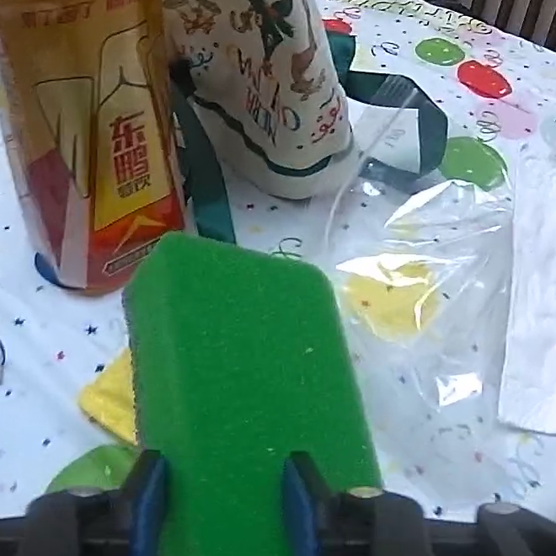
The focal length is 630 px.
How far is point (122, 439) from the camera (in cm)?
21.6
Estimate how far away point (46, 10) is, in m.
0.168
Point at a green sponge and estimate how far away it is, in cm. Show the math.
Position in the image: (243, 370)
Edges: (137, 423), (358, 393)
Span in pixels = √((358 − 137)² + (423 − 393)²) = 223 px
True span ≈ 6.5 cm
Depth = focal length × true span ÷ span in pixels = 630 × 6.5 ÷ 223 = 18.4 cm
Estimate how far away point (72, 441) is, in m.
0.219
